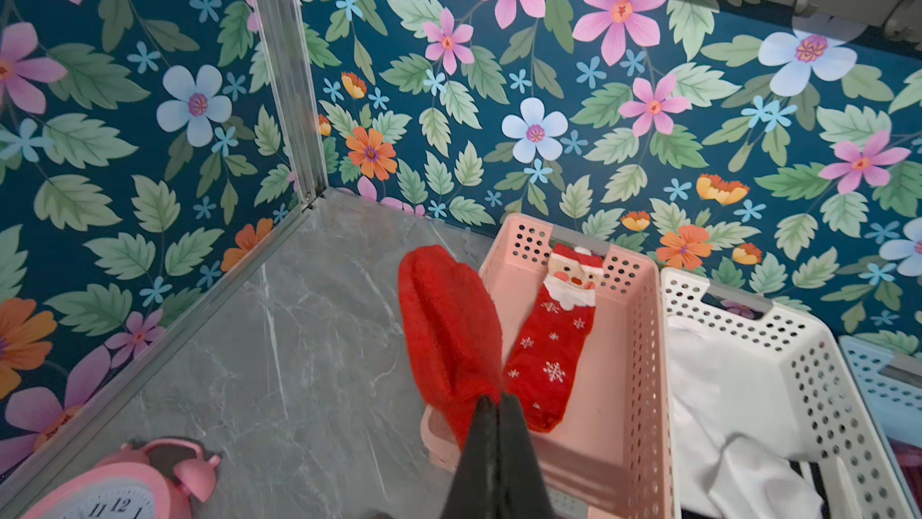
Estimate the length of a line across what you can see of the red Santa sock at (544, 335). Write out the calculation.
Real size ≈ 7.8 cm
Edge pixels: (521, 328), (582, 347)
Size in the image = √((582 − 521)² + (347 − 328)²) = 64 px
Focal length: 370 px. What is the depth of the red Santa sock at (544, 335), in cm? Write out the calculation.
Distance from the camera = focal length × real size ÷ size in the image = 370 × 7.8 ÷ 64 = 45.1 cm
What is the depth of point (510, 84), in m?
0.469
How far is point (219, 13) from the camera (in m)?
0.415
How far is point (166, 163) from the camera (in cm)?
40.6
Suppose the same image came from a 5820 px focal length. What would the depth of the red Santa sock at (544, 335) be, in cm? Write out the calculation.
Distance from the camera = focal length × real size ÷ size in the image = 5820 × 7.8 ÷ 64 = 709.3 cm
